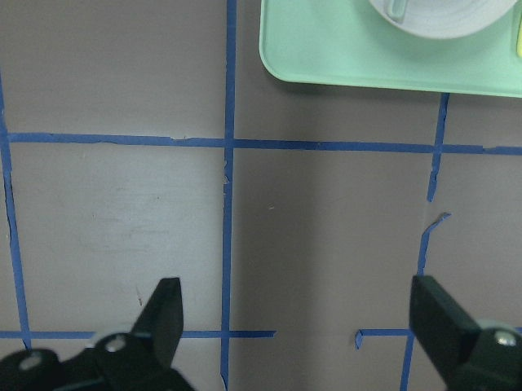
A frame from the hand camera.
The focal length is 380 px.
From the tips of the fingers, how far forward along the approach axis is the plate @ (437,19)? 278 millimeters
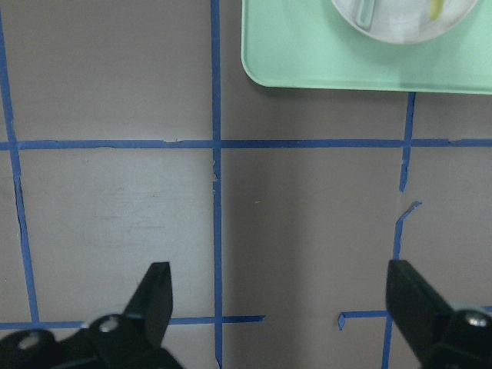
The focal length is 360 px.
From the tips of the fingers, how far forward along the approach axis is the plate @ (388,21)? 294 millimeters
